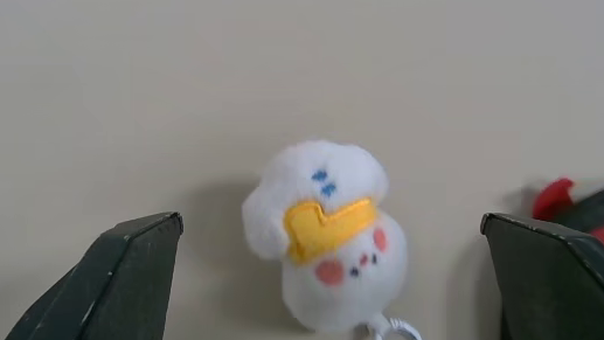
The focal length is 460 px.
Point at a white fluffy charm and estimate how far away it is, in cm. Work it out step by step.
Pixel: (313, 216)
Edge pixels: (298, 145), (352, 327)
Size in the image = √((352 − 298)² + (327 − 145)²) = 190 px
Real size ≈ 6.2 cm
Distance = focal length × real size / size in the image = 460 × 6.2 / 190 = 15.0 cm
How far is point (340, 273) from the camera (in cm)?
14.2
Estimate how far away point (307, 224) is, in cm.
14.0
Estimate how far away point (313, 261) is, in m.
0.142
